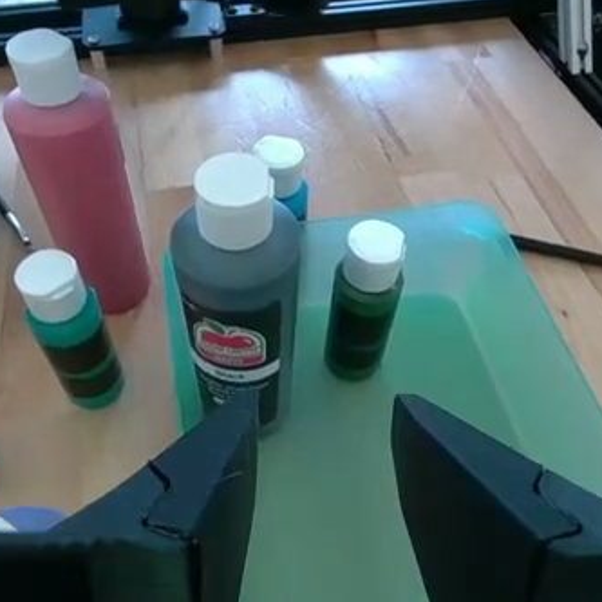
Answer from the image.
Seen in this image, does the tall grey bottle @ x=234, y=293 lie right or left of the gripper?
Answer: left
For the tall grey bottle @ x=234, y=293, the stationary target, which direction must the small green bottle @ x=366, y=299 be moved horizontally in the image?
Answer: left
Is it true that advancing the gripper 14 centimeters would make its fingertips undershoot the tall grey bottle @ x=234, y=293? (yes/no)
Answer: No
